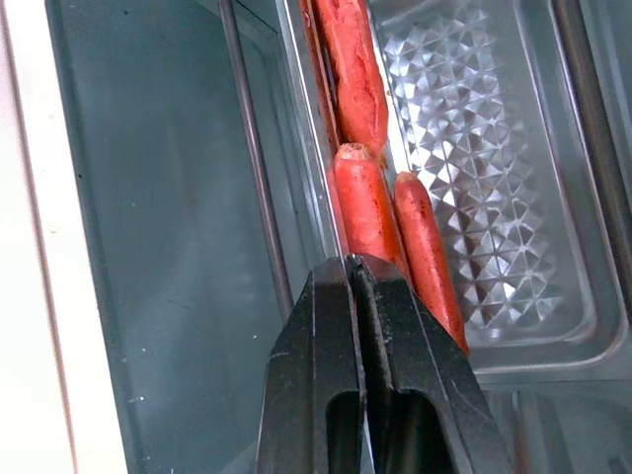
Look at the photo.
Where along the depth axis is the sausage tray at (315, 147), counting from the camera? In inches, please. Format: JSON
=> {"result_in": 4.4}
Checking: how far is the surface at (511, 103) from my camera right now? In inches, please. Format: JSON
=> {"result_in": 8.3}
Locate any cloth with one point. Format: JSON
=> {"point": null}
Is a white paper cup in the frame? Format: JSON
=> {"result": false}
